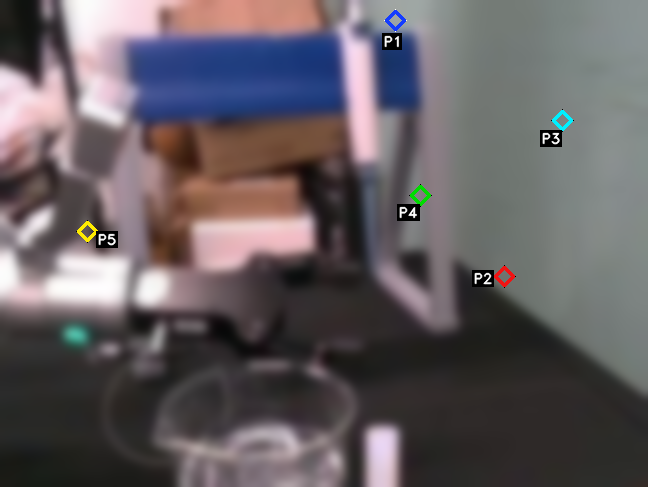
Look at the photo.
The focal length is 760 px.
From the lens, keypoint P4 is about 1.75 m away.
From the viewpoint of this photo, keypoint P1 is 1.78 m away.
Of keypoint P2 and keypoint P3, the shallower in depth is keypoint P3.
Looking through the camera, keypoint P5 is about 1.34 m away.
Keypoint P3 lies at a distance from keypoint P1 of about 0.72 m.
